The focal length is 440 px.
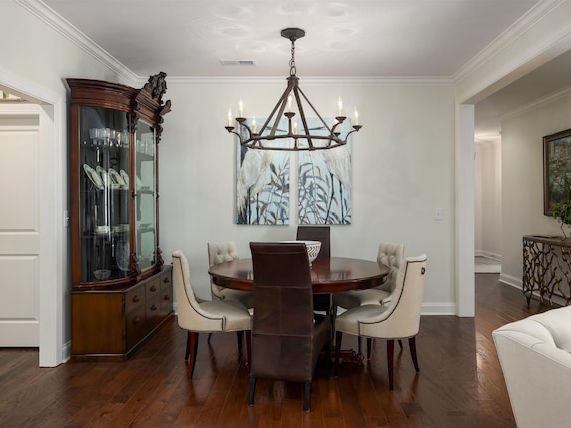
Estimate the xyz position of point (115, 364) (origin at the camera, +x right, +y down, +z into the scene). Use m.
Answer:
(-1.30, 1.15, 3.36)

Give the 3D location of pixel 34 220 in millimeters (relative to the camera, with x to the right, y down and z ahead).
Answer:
(-2144, 52, 3740)

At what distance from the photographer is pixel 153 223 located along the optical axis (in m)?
4.47

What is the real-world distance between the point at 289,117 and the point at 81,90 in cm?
171

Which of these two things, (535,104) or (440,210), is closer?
(440,210)

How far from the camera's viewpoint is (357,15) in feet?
10.6

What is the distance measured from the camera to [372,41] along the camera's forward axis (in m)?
3.75

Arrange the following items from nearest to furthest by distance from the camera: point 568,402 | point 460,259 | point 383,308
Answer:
point 568,402 < point 383,308 < point 460,259

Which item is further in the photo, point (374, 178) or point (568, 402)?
point (374, 178)

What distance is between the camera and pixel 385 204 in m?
4.88

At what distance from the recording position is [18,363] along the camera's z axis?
11.0 feet

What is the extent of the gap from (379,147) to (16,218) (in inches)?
143

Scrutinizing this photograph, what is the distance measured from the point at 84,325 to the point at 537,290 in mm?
5081

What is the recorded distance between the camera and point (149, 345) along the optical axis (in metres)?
3.82

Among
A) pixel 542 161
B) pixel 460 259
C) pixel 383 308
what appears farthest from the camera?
pixel 542 161

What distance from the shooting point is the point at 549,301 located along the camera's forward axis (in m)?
5.24

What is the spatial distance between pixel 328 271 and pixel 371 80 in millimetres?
2583

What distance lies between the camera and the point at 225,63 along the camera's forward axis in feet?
14.2

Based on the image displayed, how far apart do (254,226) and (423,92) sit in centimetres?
241

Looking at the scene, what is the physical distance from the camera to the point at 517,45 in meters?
3.47

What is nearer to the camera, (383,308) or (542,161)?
(383,308)

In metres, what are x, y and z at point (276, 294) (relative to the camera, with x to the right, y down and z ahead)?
(-0.05, 0.48, 2.61)

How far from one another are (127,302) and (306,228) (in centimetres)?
179
